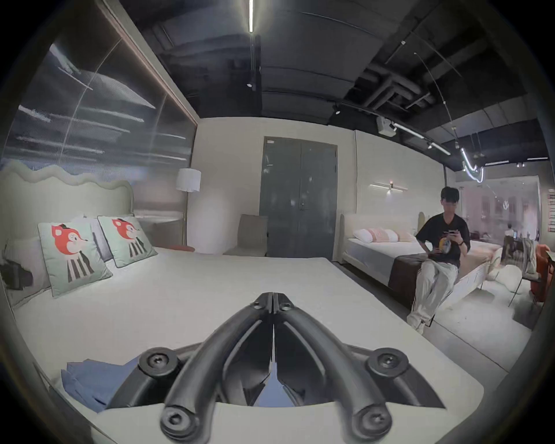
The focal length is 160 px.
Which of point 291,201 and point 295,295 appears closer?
point 295,295

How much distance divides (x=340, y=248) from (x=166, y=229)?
2.974m

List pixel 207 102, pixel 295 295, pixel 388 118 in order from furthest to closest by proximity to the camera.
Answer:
pixel 207 102 → pixel 388 118 → pixel 295 295

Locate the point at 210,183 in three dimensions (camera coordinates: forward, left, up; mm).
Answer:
(2771, 1208, 721)

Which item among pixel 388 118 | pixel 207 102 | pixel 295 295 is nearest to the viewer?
pixel 295 295

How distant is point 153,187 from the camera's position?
5.606 ft

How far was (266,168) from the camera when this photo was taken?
2849 millimetres

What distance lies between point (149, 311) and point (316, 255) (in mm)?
2887

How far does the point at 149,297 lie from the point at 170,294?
0.101 m

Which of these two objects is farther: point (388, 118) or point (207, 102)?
point (207, 102)

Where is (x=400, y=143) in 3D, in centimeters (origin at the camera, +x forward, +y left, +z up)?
(304.8, -307.0, 198.7)

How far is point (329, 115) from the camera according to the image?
2.530 meters

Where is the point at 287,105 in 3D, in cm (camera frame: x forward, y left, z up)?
(239.1, -16.8, 204.6)

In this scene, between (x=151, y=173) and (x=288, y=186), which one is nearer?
(x=151, y=173)

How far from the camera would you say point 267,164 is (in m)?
2.845

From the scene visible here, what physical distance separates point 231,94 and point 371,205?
3.742m

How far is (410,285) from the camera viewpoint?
1.146m

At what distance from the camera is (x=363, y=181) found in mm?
2980

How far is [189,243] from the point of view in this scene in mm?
2773

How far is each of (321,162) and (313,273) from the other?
8.072 feet

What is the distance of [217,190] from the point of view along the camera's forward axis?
2789 millimetres

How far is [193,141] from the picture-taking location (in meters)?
2.691

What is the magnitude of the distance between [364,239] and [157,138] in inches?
135.40
